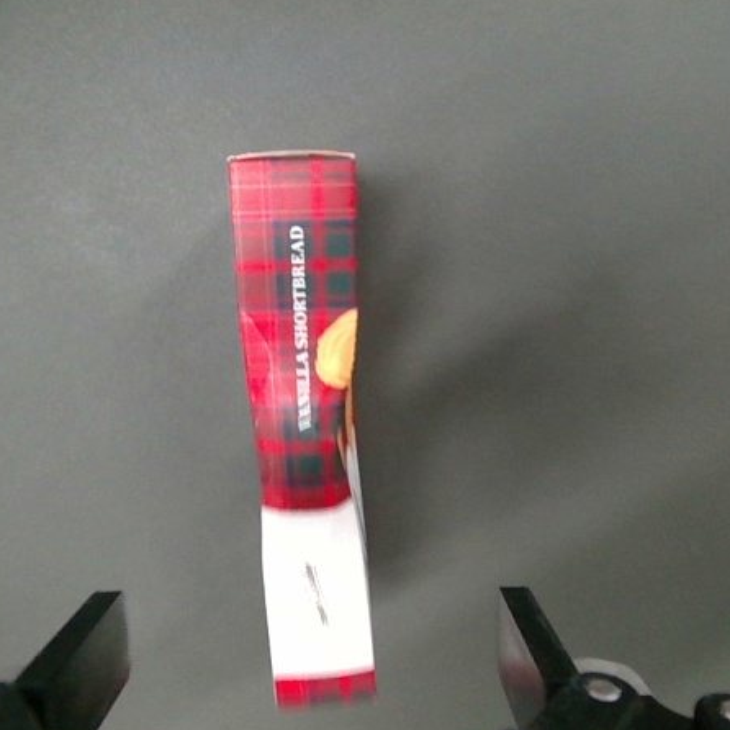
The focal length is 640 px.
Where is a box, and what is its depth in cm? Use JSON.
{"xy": [301, 432], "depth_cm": 21.7}
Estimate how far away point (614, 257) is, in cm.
31.4
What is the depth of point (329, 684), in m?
0.249
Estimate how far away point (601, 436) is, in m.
0.338
